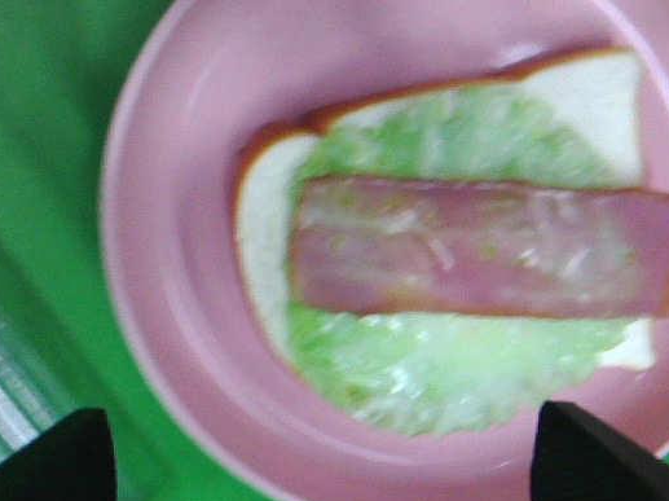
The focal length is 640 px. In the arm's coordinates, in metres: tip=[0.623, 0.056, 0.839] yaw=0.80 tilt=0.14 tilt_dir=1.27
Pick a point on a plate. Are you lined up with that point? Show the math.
Plate: at (225, 67)
Going straight down, the gripper lands at: (286, 306)
Gap right in the image: about -0.017 m
Gap up in the image: about 0.070 m
Image right, in the arm's axes = (cos(yaw), sin(yaw)) = (cos(0.80), sin(0.80)) = (0.697, 0.717)
Image up, in the arm's axes = (-sin(yaw), cos(yaw)) = (-0.717, 0.697)
Move = gap right * image right + gap up * image up = -0.017 * (0.697, 0.717) + 0.070 * (-0.717, 0.697) = (-0.062, 0.037) m
Target = tip + move = (0.623, 0.056) + (-0.062, 0.037) = (0.561, 0.093) m
Distance to move = sqrt((-0.062)^2 + 0.037^2) = 0.072 m
Lined up (within 0.02 m)? 0.072 >= 0.02, so no
